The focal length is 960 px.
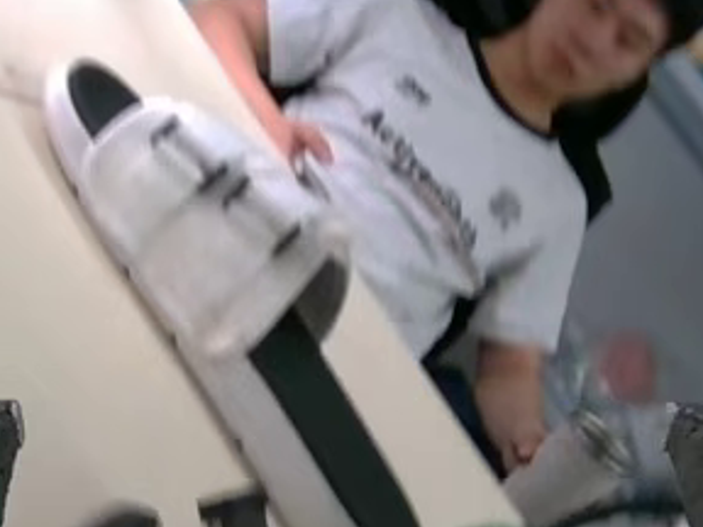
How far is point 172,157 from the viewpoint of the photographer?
37.8cm

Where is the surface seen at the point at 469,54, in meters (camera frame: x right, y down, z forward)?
(0.146, -0.260, 1.263)

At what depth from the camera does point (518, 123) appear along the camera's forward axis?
1261mm

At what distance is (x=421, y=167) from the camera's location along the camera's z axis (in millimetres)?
1187

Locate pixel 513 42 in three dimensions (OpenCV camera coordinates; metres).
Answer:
(0.198, -0.271, 1.246)

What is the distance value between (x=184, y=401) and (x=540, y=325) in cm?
96.2

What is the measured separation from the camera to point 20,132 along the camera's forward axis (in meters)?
0.376

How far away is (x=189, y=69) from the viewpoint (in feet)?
2.176

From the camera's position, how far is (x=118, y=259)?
1.243ft

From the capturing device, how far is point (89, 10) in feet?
1.801

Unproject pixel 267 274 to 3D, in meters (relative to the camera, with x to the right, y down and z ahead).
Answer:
(-0.033, 0.005, 0.371)

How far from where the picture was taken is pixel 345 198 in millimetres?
1148

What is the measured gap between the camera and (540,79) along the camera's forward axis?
1.234 meters

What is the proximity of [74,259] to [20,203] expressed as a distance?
0.028 meters
